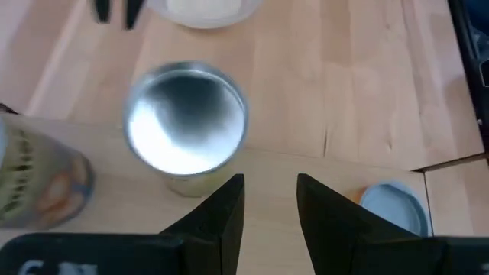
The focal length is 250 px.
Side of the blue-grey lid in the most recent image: right.
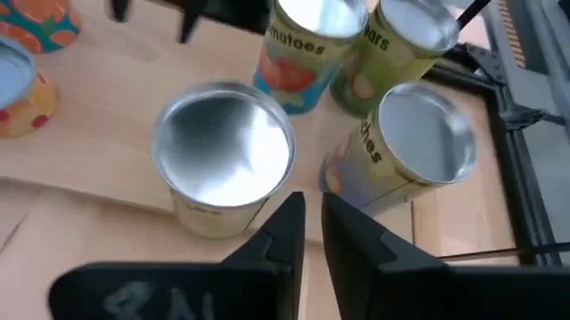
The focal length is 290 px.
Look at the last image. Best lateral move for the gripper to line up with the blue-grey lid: left.
